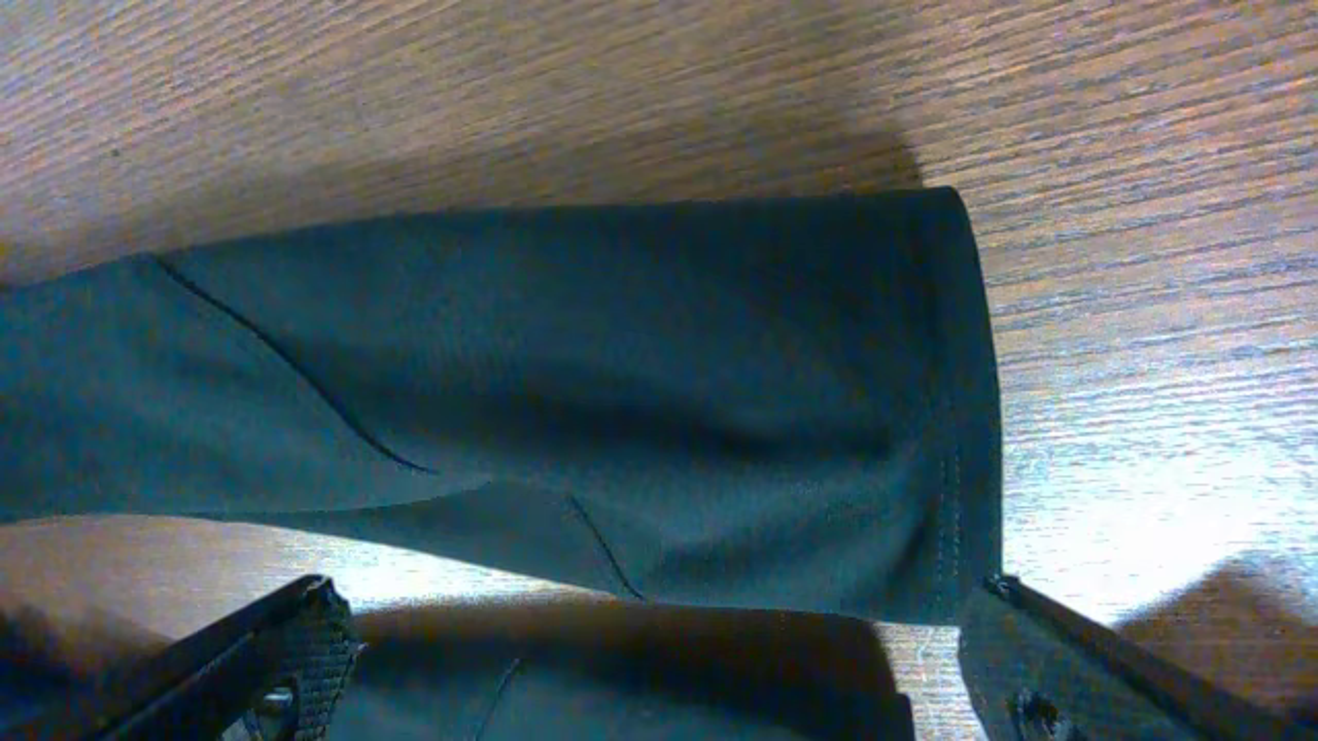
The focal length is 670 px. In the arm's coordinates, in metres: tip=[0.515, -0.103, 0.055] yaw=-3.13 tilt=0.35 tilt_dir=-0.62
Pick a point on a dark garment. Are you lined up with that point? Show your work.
Dark garment: at (647, 402)
Spot straight below the gripper: (719, 485)
Error right in the picture ≈ -0.017 m
Error up in the picture ≈ 0.015 m
Picture right, in the arm's axes = (cos(yaw), sin(yaw)) = (cos(-3.13), sin(-3.13)) = (-1.000, -0.012)
Picture up, in the arm's axes = (-sin(yaw), cos(yaw)) = (0.012, -1.000)
Move = error right × picture right + error up × picture up = -0.017 × (-1.000, -0.012) + 0.015 × (0.012, -1.000) = (0.017, -0.015) m
Target = tip + move = (0.515, -0.103) + (0.017, -0.015) = (0.532, -0.118) m
Length of the move = √(0.017² + (-0.015)²) = 0.023 m
Lined up (within 0.02 m)? 0.023 ≥ 0.02, so no
